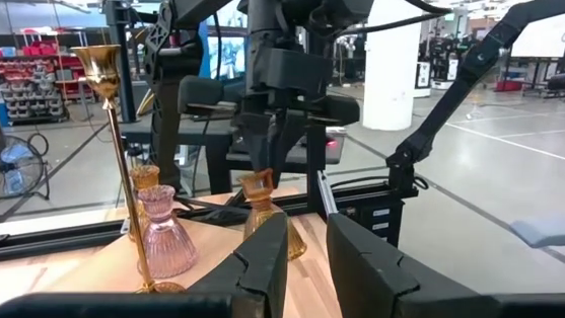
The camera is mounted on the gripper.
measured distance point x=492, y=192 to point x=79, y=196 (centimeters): 372.3
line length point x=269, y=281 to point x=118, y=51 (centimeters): 24.0
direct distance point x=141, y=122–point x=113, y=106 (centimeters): 98.0
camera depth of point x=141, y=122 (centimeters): 115.2
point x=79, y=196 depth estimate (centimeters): 297.1
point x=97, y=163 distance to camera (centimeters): 385.6
